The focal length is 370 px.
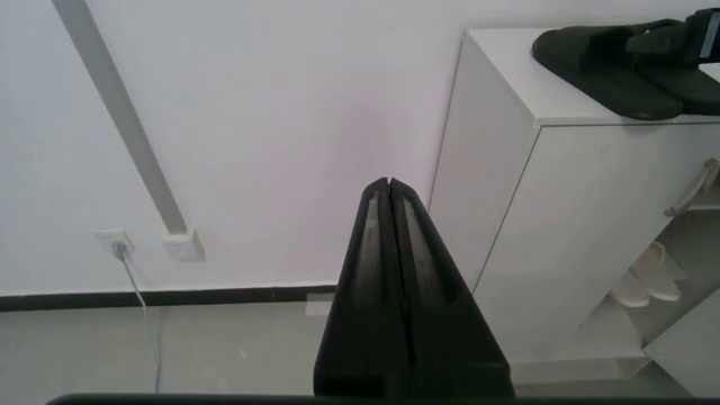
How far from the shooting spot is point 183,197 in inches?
30.66

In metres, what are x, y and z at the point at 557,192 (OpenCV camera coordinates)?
(0.232, -0.017, 0.433)

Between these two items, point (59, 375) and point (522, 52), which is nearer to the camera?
point (522, 52)

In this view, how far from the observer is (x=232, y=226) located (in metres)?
0.85

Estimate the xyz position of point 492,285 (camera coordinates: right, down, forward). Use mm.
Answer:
(203, 119, 566)

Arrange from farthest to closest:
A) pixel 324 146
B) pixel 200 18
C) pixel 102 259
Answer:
1. pixel 102 259
2. pixel 324 146
3. pixel 200 18

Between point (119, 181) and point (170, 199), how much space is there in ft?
0.33

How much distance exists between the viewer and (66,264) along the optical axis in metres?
0.92

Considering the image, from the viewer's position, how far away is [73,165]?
2.334 feet

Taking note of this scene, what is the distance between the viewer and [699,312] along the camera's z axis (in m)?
0.71

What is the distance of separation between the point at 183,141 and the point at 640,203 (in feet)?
2.37

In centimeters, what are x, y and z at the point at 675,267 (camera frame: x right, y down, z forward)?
(65.6, 12.3, 76.2)

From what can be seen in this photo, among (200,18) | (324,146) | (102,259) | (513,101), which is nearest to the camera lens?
(513,101)

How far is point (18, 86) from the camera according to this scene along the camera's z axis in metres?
0.60

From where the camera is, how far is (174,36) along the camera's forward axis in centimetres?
55.9

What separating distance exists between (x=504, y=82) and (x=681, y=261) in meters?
0.64

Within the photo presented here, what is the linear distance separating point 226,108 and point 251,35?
13.7 centimetres

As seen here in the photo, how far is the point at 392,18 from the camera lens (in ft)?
1.84

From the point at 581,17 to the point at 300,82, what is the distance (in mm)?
457

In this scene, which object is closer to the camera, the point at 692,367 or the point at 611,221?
the point at 611,221

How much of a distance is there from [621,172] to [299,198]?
57.3 centimetres

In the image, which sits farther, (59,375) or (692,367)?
(59,375)

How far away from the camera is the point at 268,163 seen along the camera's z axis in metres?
0.73
